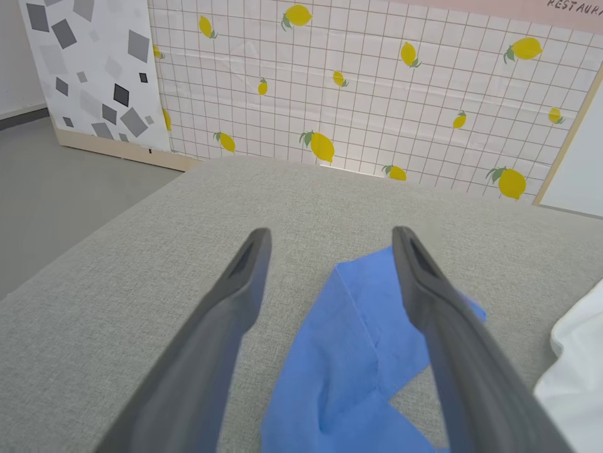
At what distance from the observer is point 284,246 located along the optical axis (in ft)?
0.99

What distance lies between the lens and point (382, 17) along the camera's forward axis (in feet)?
2.46

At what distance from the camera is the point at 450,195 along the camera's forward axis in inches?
16.36

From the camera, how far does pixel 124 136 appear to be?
46.06 inches

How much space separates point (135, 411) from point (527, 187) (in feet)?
3.56

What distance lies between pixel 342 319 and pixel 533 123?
89.1cm

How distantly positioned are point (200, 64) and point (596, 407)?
1104 mm

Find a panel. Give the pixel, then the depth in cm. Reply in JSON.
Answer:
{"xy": [357, 94], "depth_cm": 86.6}

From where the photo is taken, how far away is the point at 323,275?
10.67 inches

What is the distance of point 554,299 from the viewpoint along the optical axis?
0.26 m

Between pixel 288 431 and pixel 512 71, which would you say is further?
pixel 512 71

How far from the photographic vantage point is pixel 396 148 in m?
0.92

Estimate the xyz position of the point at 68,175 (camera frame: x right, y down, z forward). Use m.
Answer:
(-0.833, -0.182, 1.118)

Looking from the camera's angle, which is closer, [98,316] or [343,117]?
[98,316]

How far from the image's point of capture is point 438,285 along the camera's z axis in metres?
0.08

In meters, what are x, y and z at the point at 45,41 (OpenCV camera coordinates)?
(-0.885, -0.639, 1.043)

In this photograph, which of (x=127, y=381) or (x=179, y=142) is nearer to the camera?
(x=127, y=381)

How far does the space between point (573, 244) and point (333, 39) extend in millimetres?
746
